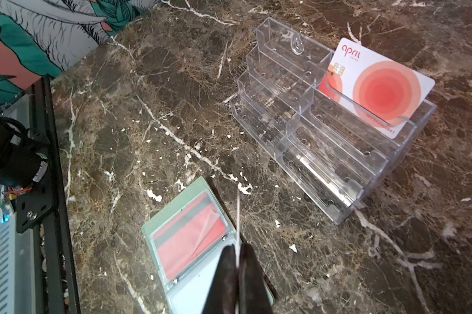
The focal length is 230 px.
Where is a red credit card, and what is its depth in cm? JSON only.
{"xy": [197, 227], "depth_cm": 28.5}
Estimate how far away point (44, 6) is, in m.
0.549
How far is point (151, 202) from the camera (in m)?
0.335
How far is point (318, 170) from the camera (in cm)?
28.1
